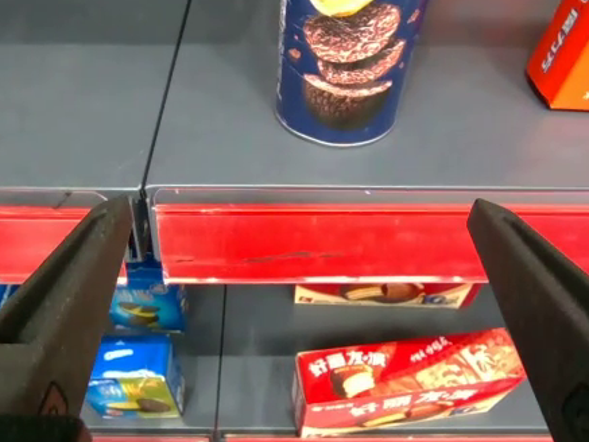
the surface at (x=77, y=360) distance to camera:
3.4 in
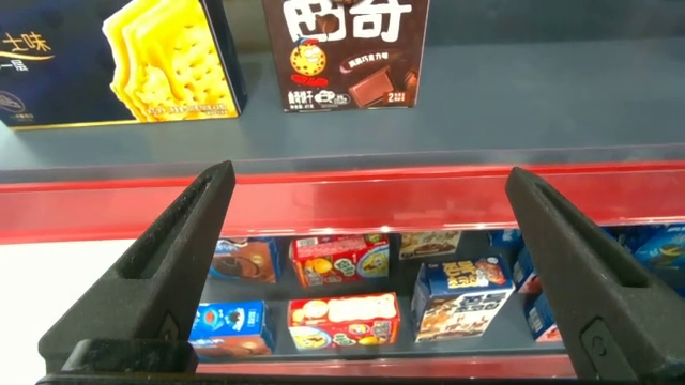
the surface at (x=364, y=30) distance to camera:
7.6 in
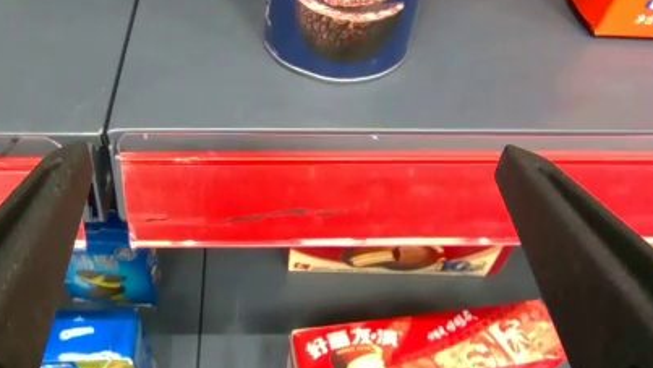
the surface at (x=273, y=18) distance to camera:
8.9 in
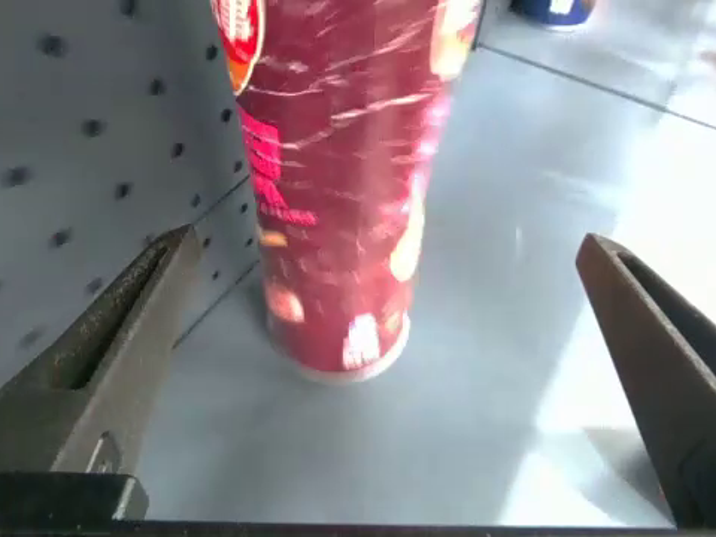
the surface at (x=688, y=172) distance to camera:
13.1 in
